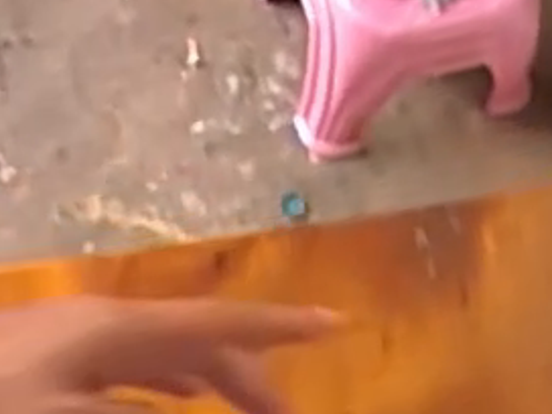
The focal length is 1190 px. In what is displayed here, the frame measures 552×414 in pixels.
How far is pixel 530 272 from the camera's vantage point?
0.59 m

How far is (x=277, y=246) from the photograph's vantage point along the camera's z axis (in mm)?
582

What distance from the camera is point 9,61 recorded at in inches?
60.73

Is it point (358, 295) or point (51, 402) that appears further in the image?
point (358, 295)

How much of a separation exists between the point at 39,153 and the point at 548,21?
68.4cm

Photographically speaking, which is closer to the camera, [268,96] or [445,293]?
[445,293]

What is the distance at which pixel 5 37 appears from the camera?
5.020 ft

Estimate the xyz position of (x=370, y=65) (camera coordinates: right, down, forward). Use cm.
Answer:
(10.7, -16.1, 136.8)

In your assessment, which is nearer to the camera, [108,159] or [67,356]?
[67,356]

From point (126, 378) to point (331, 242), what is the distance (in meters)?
0.19

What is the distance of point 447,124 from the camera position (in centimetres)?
159.7

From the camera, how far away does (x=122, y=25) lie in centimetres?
154.2

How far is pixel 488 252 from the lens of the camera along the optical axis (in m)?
0.59

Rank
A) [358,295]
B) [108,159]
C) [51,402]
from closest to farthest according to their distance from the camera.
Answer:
1. [51,402]
2. [358,295]
3. [108,159]

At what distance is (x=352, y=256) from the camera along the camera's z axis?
1.919ft

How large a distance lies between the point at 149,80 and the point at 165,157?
0.10 meters

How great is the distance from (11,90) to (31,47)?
2.42 inches

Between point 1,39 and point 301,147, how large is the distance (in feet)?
1.36

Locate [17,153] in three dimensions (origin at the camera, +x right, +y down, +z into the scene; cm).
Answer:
(-32.3, -6.7, 147.7)

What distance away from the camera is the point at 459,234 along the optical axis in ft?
1.95

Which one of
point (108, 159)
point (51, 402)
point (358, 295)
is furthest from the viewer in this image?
point (108, 159)

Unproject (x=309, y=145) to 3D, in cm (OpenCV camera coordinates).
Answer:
(4.2, -7.7, 149.5)

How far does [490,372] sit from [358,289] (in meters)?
0.07
